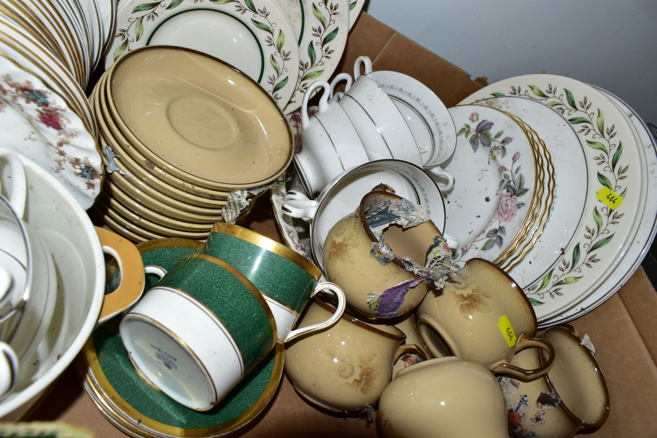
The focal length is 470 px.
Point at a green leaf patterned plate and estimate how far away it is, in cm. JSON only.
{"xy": [602, 175], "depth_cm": 46.1}
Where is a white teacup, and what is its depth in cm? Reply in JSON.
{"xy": [326, 142], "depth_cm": 44.8}
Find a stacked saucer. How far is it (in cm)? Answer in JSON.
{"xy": [183, 142], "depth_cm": 35.9}
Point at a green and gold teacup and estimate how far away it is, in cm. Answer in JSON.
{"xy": [198, 331], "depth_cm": 28.6}
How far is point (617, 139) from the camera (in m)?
0.456
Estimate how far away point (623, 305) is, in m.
0.491
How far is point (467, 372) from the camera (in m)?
0.365
